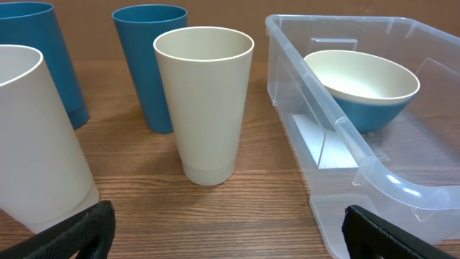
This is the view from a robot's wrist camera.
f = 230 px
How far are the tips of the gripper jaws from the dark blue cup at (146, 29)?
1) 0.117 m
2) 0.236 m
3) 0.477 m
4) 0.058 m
2
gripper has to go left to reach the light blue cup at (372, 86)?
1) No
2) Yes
1
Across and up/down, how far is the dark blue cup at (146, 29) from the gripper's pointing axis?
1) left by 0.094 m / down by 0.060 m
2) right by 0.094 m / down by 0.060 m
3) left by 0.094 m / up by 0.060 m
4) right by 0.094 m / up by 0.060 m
3
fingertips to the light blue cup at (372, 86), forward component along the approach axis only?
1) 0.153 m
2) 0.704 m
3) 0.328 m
3
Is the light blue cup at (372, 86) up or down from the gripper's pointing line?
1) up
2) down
2
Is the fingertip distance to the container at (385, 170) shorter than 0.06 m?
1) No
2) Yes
1
